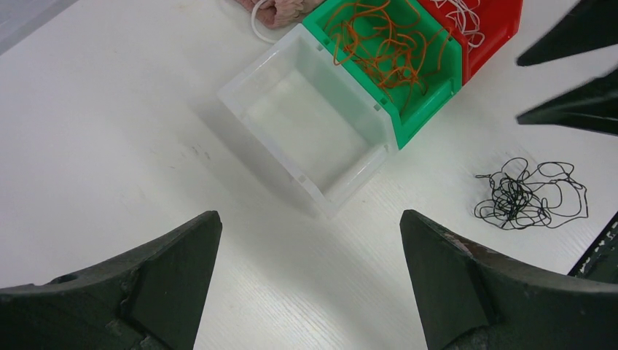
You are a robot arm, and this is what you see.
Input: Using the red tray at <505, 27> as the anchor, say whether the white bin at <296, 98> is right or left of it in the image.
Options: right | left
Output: left
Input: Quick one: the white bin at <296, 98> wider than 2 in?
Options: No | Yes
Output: Yes
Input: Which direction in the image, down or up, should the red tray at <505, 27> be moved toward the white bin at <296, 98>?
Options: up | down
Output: down
